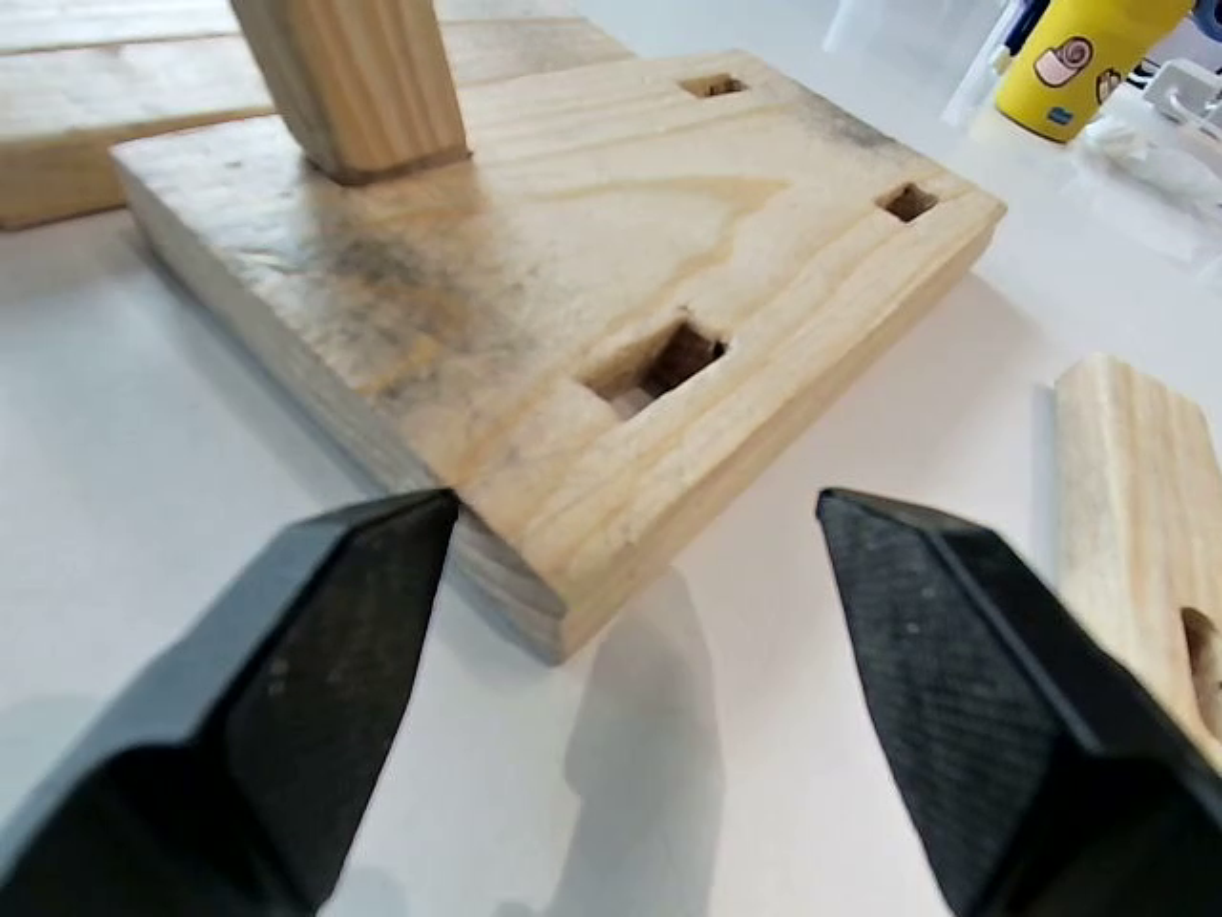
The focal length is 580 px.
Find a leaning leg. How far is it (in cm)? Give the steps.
Position in the image: (354, 86)
Opposite edges: (271, 98), (446, 57)
Span in pixels = sqrt((446 - 271)**2 + (98 - 57)**2) = 180 px
Real span ~ 3.6 cm
Distance = focal length * real span / span in pixels = 580 * 3.6 / 180 = 11.6 cm
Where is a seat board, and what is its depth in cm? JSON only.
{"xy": [631, 230], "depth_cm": 14.2}
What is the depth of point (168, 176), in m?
0.114
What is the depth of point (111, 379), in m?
0.116
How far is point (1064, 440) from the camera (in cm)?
16.5
